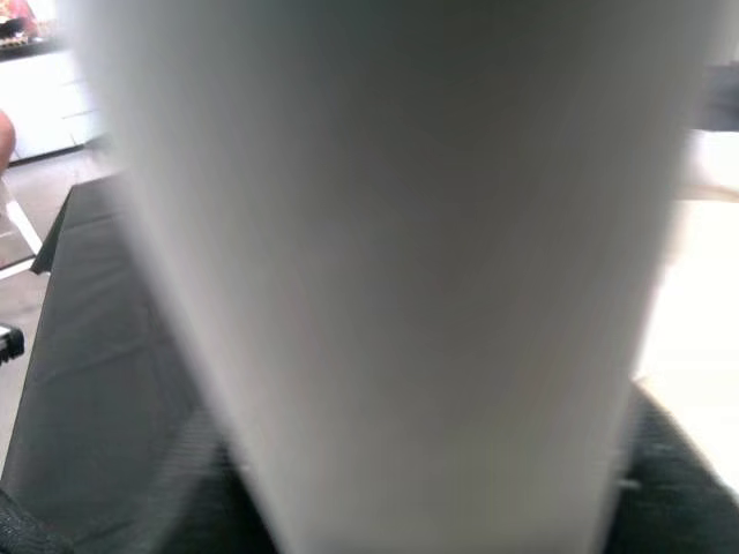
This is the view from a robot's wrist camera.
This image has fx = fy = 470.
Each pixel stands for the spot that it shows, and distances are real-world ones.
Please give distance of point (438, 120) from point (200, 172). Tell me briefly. They're about 22 millimeters apart.
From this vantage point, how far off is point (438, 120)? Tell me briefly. Around 39 millimeters.
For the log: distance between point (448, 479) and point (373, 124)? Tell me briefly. The distance is about 43 millimeters.
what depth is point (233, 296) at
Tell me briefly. Estimated at 50 millimeters.
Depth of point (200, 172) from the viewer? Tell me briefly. 44 millimeters from the camera.
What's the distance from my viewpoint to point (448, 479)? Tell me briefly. 58 millimeters from the camera.
